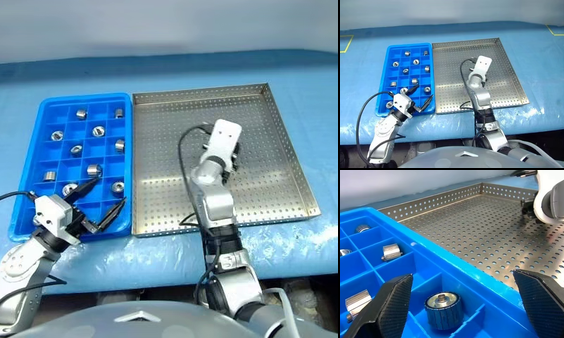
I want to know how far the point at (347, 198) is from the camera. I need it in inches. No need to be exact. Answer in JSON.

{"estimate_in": 19}

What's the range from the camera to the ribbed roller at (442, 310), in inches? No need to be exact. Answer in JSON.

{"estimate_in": 5}

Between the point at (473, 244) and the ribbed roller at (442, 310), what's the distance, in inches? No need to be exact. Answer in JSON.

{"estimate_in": 7}

